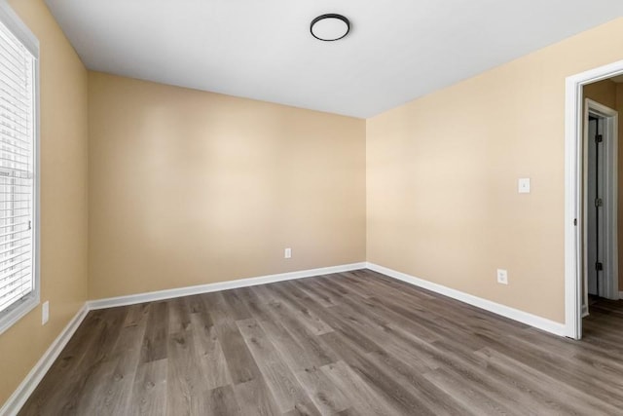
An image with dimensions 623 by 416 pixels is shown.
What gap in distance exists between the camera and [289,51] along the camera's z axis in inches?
91.7

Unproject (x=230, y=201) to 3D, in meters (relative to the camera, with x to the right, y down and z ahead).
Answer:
(-1.01, -0.08, 3.33)

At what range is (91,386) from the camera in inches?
61.6

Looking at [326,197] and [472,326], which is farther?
[326,197]

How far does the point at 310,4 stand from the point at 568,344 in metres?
3.06

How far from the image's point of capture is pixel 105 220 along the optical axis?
2738mm

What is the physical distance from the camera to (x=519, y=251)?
2.42 metres

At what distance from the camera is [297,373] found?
1685mm

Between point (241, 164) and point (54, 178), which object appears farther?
point (241, 164)

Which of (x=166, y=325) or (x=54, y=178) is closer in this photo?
(x=54, y=178)

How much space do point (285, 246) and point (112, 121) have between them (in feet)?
7.89

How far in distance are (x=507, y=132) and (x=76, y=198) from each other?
3.95 metres

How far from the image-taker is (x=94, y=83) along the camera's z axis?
270cm

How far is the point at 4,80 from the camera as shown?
53.2 inches

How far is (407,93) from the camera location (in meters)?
3.24

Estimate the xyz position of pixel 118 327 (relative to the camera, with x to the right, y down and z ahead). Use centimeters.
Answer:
(-166, 103, 230)

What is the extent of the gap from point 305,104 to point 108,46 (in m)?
2.15

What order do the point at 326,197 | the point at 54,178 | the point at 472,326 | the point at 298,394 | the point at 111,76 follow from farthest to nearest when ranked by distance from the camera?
the point at 326,197
the point at 111,76
the point at 472,326
the point at 54,178
the point at 298,394

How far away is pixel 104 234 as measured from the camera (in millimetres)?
2734

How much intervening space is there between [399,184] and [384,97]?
45.3 inches

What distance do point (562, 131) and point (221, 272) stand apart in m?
3.60

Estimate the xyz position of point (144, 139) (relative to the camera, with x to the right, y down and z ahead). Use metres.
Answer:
(-1.80, -0.74, 2.89)

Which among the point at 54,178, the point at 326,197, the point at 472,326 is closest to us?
the point at 54,178
